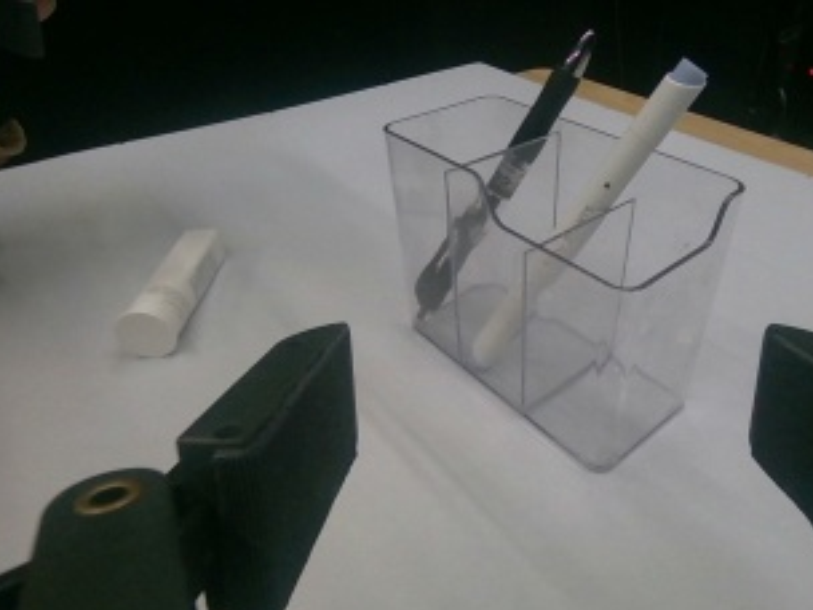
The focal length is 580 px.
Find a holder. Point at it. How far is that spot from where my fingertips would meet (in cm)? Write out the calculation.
Where the fingertips would meet: at (538, 354), depth ≈ 11.2 cm
Holder: at (592, 367), depth ≈ 19.4 cm
Ahead = object depth − fingertip depth = 19.4 − 11.2 = 8.2 cm
Right of the fingertips ≈ 2.4 cm
Down from the fingertips ≈ 0.9 cm
Straight-line distance = √(ahead² + right² + down²) = √(8.2² + 2.4² + 0.9²) = 8.6 cm
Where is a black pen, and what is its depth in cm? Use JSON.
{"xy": [434, 279], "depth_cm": 25.0}
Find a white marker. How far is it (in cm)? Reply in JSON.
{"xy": [675, 94], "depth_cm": 19.2}
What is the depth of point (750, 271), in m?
0.331
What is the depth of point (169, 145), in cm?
48.4
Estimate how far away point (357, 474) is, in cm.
22.3
